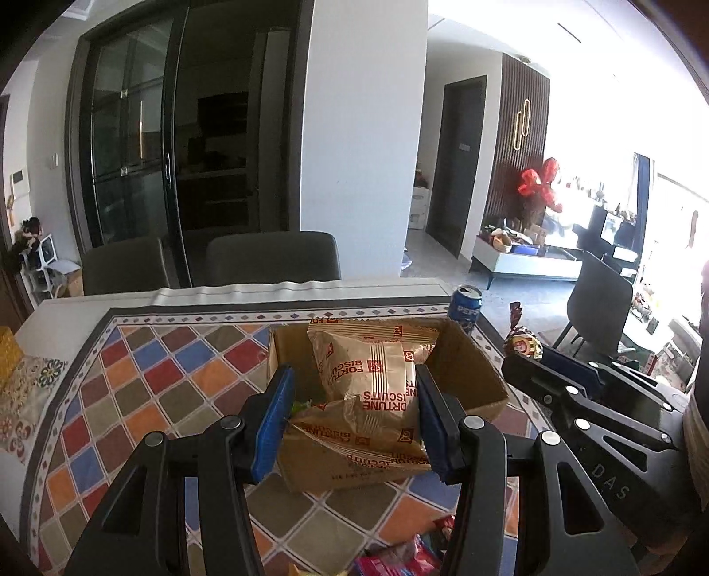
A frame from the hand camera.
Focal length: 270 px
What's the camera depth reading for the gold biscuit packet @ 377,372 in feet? about 0.3 feet
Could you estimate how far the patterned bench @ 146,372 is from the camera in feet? about 1.2 feet
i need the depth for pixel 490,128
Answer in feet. about 6.3 feet
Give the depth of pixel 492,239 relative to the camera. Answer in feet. about 6.9 feet
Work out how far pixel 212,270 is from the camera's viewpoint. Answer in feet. about 2.1 feet
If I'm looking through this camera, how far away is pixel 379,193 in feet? about 4.4 feet
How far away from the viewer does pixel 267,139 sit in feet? about 4.0 feet
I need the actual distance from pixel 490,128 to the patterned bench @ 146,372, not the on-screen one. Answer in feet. about 9.3 feet
